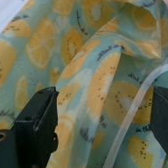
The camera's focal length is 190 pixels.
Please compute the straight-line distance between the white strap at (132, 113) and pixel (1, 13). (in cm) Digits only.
30.3

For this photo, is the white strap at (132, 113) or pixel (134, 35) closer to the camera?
white strap at (132, 113)

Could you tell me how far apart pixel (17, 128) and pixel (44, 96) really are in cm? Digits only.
2.4

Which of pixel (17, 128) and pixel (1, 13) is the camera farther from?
pixel (1, 13)

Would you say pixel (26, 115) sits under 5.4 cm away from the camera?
No

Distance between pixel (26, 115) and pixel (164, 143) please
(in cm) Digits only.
6.4

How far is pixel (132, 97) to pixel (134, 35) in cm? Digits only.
7.2

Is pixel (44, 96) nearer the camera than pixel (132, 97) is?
Yes

